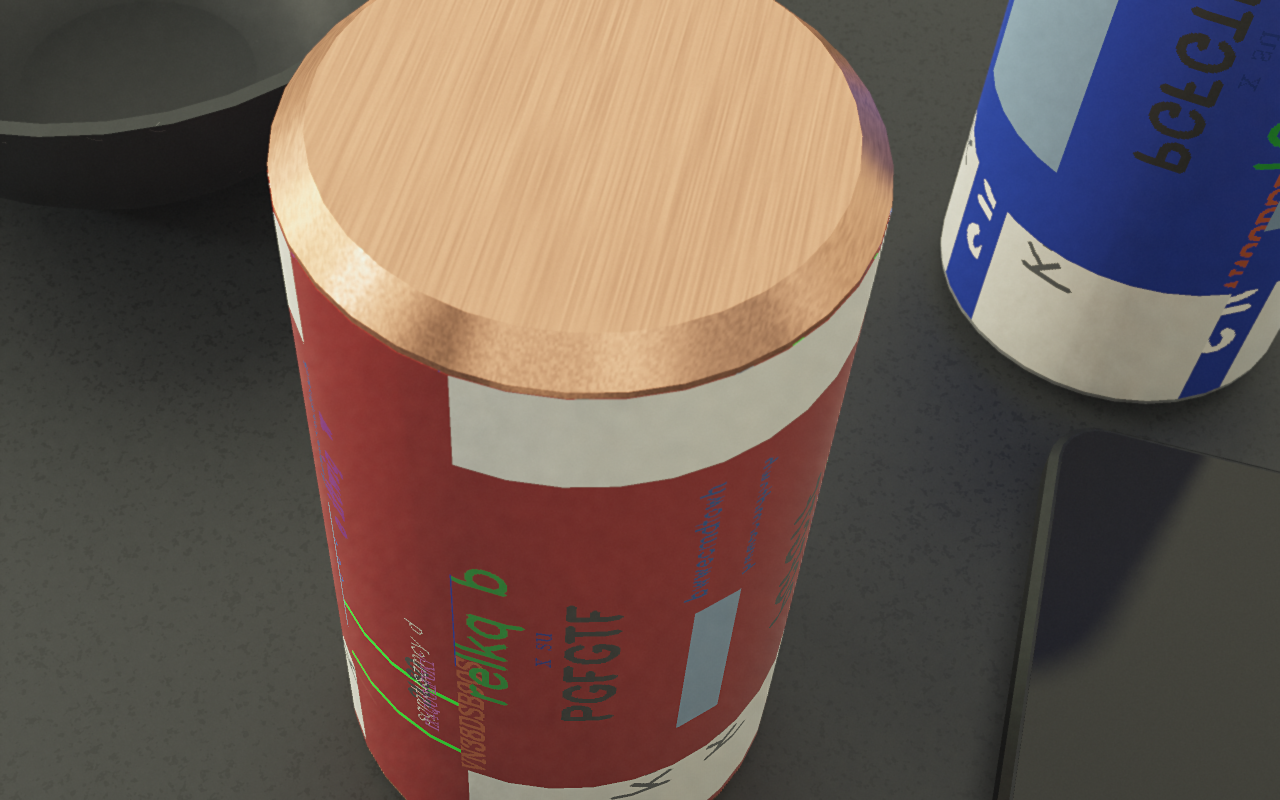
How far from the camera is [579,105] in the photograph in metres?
0.177

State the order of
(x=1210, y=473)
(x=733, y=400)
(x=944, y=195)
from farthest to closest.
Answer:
(x=944, y=195)
(x=1210, y=473)
(x=733, y=400)

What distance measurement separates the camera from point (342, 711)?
267 mm

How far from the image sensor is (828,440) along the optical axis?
198 millimetres

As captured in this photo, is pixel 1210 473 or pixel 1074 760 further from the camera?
pixel 1210 473

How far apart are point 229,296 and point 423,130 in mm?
153

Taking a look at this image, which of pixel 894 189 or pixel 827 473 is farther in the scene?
pixel 894 189

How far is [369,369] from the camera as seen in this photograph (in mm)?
168

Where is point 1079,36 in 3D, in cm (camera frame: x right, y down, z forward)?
(6.8, -5.6, 26.0)

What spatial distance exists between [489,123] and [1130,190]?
134 millimetres

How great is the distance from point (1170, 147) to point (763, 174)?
0.114 metres

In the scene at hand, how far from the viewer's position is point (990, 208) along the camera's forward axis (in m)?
0.299

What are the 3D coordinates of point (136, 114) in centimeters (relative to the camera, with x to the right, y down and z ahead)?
(-10.1, -5.7, 33.8)

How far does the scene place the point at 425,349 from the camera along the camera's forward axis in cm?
16.1

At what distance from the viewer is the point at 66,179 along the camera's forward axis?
0.938 ft

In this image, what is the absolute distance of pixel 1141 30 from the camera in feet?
0.820

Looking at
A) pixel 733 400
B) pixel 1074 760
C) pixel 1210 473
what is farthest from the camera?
pixel 1210 473

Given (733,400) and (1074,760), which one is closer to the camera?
(733,400)

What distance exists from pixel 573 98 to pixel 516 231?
0.065ft

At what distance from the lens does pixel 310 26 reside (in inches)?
13.87

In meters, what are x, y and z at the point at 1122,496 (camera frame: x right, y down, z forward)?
(0.083, 0.017, 0.291)

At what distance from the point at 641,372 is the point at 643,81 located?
0.037m

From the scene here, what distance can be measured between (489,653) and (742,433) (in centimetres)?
4.9
